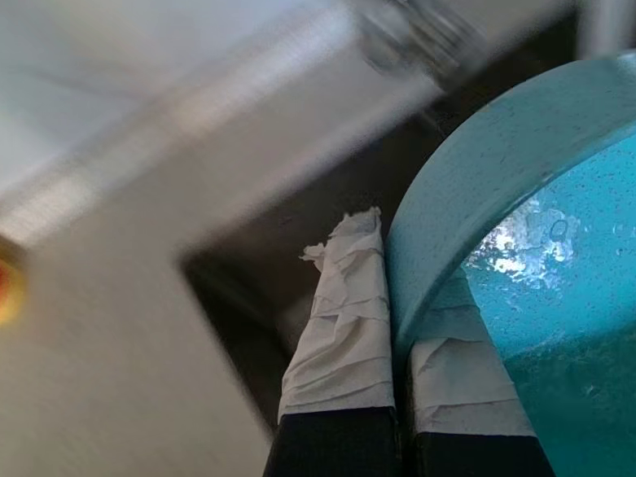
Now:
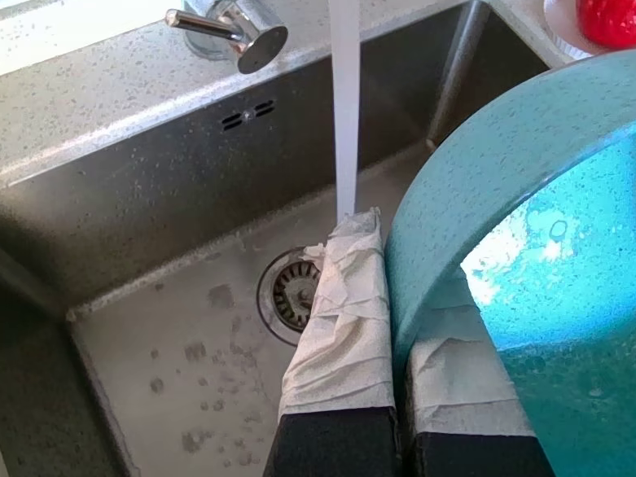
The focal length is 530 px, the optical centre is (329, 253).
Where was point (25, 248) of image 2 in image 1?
[247, 272]
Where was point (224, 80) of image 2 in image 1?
[406, 97]
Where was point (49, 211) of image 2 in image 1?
[266, 238]
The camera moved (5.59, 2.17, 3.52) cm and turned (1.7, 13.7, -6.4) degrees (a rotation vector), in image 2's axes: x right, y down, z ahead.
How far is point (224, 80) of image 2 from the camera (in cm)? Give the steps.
Same point in image 1: (406, 97)
Lens distortion: small
Without the rotation = (406, 97) rotated by (-1.7, -13.7, 6.4) degrees = (295, 118)
Disparity in x = 295 - 224 = 71 px
Pixels from centre = 295 - 329 = -34 px
Depth = (focal length * move right - pixels from centre * move ahead) / disparity = (530 * 5.59 - (-34) * 3.52) / 71 = (2962.7 - (-119.68)) / 71 = 3082.38 / 71 = 43.4 cm
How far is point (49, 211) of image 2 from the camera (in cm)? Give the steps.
Same point in image 1: (266, 238)
Lens distortion: small
Without the rotation = (266, 238) rotated by (-1.7, -13.7, 6.4) degrees = (133, 239)
Disparity in x = 133 - 49 = 84 px
Pixels from centre = 133 - 329 = -196 px
Depth = (focal length * move right - pixels from centre * move ahead) / disparity = (530 * 5.59 - (-196) * 3.52) / 84 = (2962.7 - (-689.92)) / 84 = 3652.62 / 84 = 43.5 cm
